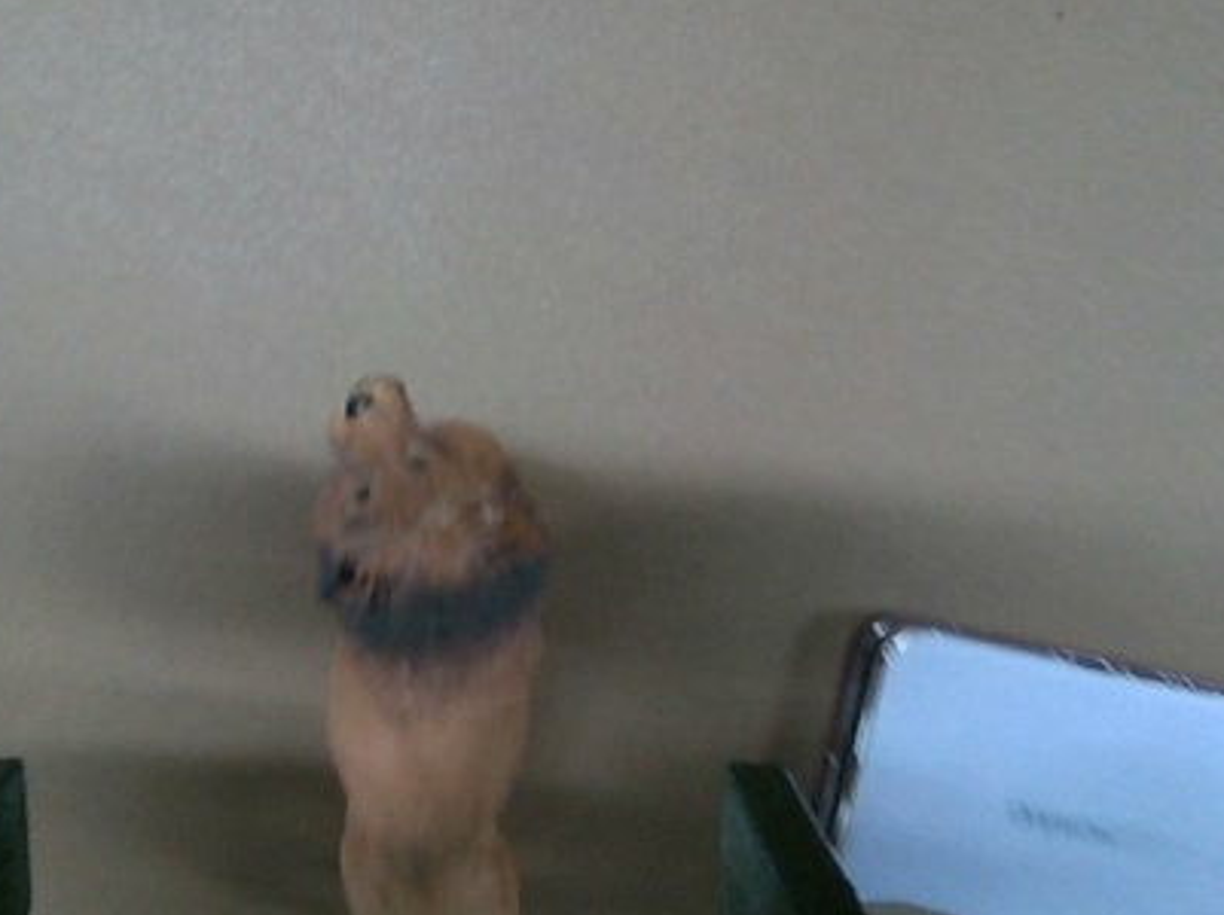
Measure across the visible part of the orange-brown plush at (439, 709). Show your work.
Physical size ≈ 2.9 cm
Edges: (332, 718), (530, 703)
Apparent size = √((530 - 332)² + (718 - 703)²) = 199 px
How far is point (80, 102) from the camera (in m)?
0.215
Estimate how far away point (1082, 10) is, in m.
0.219
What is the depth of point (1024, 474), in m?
0.222
